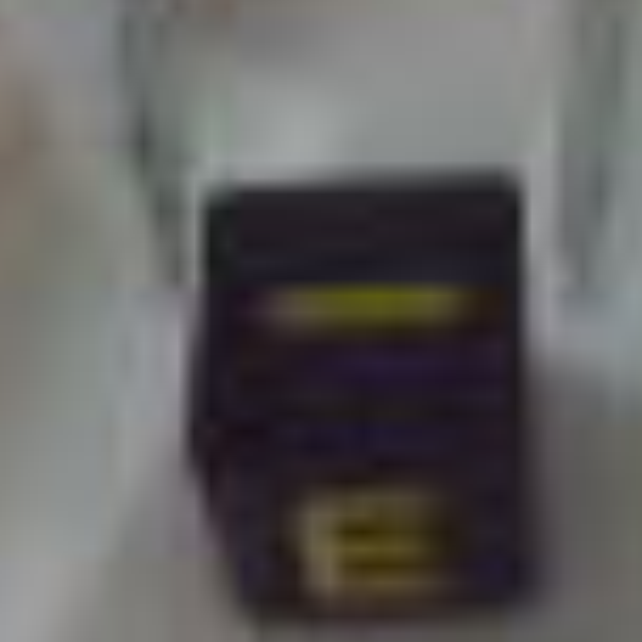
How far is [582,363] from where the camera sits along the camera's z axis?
0.726 feet

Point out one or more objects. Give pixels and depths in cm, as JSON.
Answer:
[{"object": "small dark block", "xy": [363, 413], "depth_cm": 17.6}]

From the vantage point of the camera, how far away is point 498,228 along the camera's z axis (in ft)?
0.599

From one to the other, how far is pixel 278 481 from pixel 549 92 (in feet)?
0.275

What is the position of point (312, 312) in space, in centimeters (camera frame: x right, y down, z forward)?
(-0.1, -0.1, 18.2)

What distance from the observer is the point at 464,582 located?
7.86 inches

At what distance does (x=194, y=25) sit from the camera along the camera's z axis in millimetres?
249

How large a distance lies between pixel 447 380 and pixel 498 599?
37 mm

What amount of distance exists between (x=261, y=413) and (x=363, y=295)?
1.7 centimetres

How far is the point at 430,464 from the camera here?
0.173 metres

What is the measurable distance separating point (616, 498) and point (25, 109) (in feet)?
0.307

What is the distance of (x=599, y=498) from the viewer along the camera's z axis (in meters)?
0.213

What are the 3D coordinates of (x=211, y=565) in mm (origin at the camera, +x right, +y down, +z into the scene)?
(-13, 29, 213)

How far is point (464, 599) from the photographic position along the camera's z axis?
0.667 feet

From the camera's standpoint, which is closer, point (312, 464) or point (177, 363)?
point (312, 464)

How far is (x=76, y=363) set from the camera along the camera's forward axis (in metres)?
0.223

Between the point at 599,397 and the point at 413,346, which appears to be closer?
the point at 413,346
